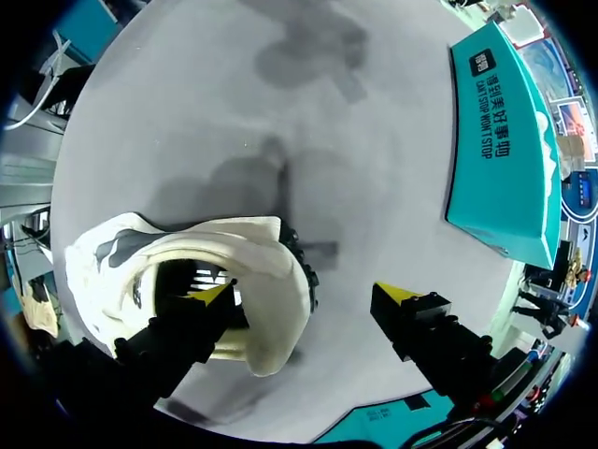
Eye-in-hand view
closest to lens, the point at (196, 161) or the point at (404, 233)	The point at (196, 161).
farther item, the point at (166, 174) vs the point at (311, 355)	The point at (311, 355).
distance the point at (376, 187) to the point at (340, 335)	16.9 centimeters.
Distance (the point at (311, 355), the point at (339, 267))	11.8 centimeters.
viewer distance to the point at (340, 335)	19.6 centimeters.
